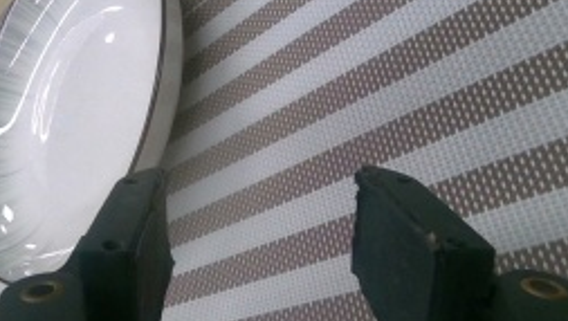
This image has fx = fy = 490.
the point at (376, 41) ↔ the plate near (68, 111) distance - 7.2 inches
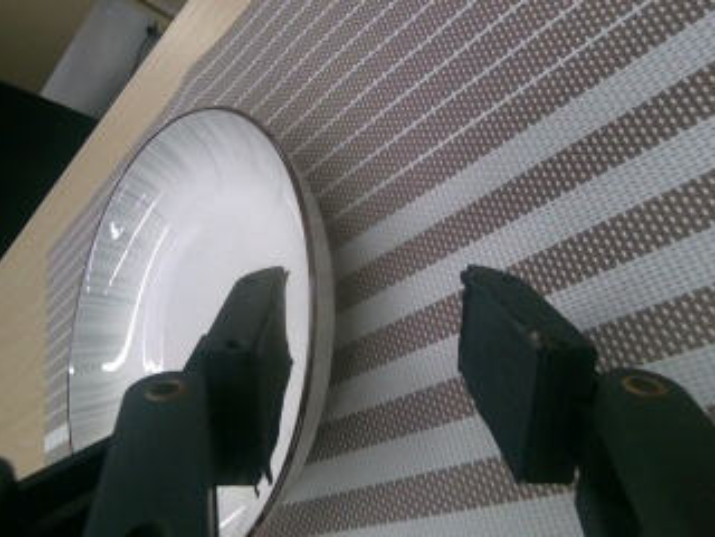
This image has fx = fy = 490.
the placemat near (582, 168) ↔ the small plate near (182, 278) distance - 7.1 inches
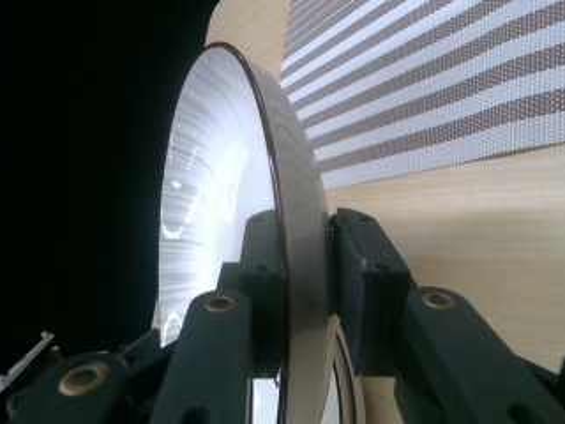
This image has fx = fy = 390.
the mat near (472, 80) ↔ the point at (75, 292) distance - 46.5 inches
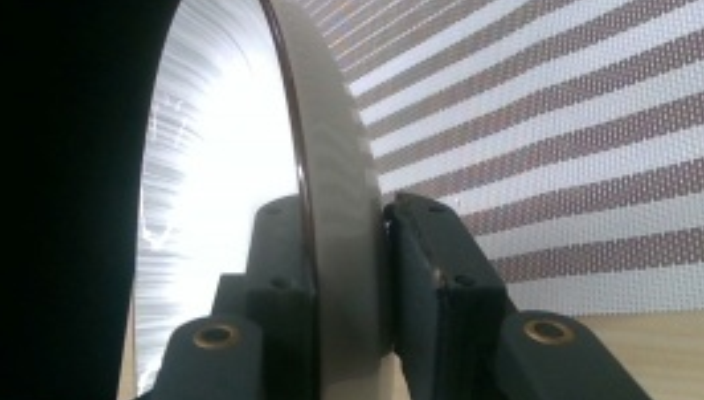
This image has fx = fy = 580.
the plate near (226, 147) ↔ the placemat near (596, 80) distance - 5.7 inches
